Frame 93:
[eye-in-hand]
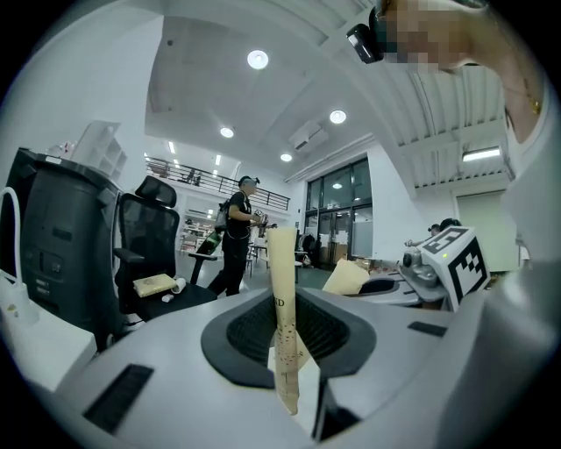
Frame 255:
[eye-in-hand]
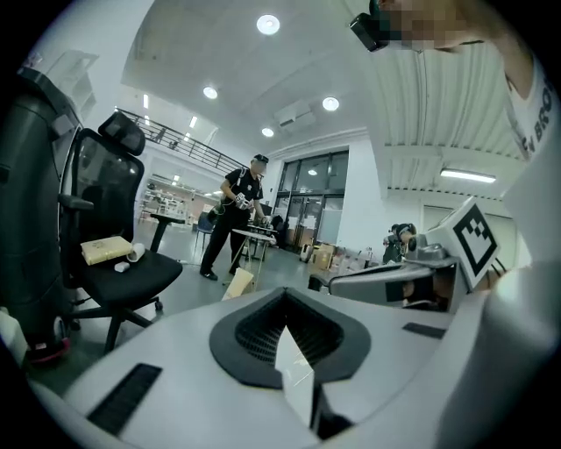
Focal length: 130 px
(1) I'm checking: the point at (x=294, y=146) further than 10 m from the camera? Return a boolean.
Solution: False
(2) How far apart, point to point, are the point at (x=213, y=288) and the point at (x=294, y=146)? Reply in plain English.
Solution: Measured point to point, the point at (x=213, y=288) and the point at (x=294, y=146) are 5.89 m apart.
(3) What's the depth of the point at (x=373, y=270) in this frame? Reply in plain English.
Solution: The depth of the point at (x=373, y=270) is 0.16 m.
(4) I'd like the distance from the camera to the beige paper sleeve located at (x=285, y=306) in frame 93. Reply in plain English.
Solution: From where the picture was taken, the beige paper sleeve located at (x=285, y=306) in frame 93 is about 0.09 m away.
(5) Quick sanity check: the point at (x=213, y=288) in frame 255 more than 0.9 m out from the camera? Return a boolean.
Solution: True
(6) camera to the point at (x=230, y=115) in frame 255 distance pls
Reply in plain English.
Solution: The photo places the point at (x=230, y=115) in frame 255 at a depth of 4.50 m.
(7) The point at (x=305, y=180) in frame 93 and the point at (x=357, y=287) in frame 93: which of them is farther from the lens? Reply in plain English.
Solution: Of the point at (x=305, y=180) in frame 93 and the point at (x=357, y=287) in frame 93, the one sitting further away is the point at (x=305, y=180) in frame 93.
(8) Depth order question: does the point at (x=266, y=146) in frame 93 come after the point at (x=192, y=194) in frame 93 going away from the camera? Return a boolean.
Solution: True
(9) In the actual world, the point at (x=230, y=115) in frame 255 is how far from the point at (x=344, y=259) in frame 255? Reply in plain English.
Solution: From the point at (x=230, y=115) in frame 255 to the point at (x=344, y=259) in frame 255 it is 6.84 m.
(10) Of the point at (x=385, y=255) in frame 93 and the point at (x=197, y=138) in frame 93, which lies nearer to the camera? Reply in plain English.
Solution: Checking the point at (x=385, y=255) in frame 93 against the point at (x=197, y=138) in frame 93, the one with less depth is the point at (x=385, y=255) in frame 93.
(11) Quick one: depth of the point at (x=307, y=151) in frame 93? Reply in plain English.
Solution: The z-distance from the camera to the point at (x=307, y=151) in frame 93 is 5.25 m.
